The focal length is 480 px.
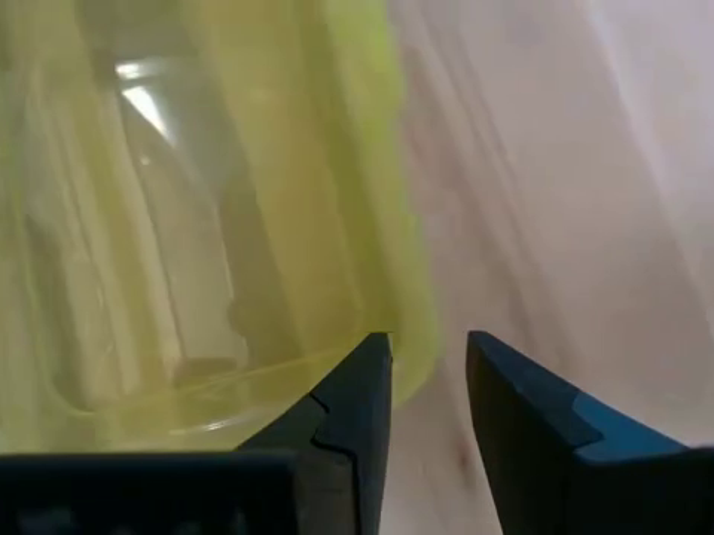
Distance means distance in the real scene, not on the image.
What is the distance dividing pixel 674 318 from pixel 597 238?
0.038 metres

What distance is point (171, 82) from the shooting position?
0.574 feet

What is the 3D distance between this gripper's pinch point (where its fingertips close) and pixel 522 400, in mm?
39

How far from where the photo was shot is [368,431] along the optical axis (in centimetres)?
6.6

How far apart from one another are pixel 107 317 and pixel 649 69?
208 mm

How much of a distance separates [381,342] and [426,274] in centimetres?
6.8

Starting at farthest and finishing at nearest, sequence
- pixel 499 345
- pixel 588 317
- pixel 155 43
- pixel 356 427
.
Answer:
pixel 155 43, pixel 588 317, pixel 499 345, pixel 356 427

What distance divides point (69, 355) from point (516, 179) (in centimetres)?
16.1

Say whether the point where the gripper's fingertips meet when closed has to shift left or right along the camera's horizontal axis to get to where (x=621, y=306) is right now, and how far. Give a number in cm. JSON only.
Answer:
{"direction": "right", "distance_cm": 7.2}

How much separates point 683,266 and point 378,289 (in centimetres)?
10.5

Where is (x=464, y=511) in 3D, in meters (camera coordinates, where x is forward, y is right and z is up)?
(0.153, 0.035, -0.080)

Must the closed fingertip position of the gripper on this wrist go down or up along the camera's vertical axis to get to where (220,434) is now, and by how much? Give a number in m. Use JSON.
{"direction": "down", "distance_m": 0.036}

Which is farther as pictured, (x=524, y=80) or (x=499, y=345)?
(x=524, y=80)

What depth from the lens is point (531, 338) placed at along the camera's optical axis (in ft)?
0.516

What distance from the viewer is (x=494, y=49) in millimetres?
169

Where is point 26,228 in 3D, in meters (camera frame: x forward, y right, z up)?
(0.171, -0.113, 0.013)

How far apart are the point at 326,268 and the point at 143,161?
0.245 feet

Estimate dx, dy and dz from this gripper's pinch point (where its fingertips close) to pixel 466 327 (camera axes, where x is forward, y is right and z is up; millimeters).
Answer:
(51, 19, -2)

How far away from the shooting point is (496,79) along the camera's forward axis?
0.551 ft

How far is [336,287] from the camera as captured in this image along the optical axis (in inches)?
6.38

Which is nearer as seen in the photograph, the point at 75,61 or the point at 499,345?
the point at 499,345

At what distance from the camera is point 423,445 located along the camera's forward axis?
0.511 feet

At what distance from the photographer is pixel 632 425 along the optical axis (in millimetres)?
60

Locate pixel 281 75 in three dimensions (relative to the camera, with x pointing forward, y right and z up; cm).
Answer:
(17.3, -2.6, 6.9)

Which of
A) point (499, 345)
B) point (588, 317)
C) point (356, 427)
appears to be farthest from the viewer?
point (588, 317)

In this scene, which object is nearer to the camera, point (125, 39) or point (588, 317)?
point (588, 317)

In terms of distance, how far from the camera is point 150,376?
6.30 inches
